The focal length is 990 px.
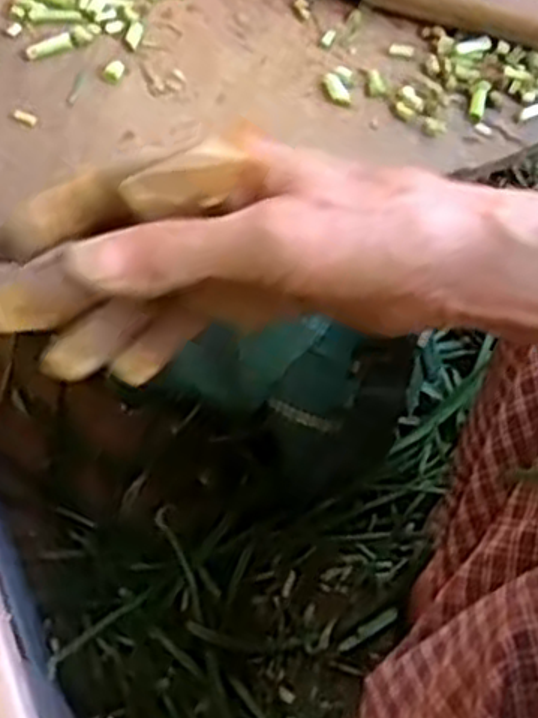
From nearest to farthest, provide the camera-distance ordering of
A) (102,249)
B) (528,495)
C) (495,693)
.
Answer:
(102,249) < (495,693) < (528,495)

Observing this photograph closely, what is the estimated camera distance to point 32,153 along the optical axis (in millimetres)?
480

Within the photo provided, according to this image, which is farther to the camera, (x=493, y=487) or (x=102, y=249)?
(x=493, y=487)

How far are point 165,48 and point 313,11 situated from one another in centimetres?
8.4

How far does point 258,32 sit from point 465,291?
27.9cm

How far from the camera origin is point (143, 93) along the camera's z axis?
0.499 metres

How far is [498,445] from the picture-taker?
18.83 inches

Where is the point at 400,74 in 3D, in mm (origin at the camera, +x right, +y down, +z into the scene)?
(69, -149, 512)

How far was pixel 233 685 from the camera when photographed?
0.732m

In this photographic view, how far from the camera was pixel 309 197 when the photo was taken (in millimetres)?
287

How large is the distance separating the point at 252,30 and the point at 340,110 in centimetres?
7.0

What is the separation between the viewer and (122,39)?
20.26 inches

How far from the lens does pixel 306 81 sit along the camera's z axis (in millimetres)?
511

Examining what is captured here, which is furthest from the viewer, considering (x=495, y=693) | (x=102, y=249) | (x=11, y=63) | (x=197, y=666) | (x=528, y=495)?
(x=197, y=666)

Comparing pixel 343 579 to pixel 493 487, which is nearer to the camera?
pixel 493 487

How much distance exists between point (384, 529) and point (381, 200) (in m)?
0.525

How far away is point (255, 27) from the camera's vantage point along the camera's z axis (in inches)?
20.74

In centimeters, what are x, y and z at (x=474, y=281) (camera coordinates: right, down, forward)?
(6.3, -2.4, 29.8)

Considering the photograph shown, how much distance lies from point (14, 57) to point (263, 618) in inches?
17.64

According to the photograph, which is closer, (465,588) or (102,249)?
(102,249)

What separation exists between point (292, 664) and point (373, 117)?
42.3 cm

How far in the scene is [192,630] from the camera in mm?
716

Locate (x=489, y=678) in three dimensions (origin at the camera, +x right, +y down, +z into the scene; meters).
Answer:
(0.085, 0.122, 0.379)
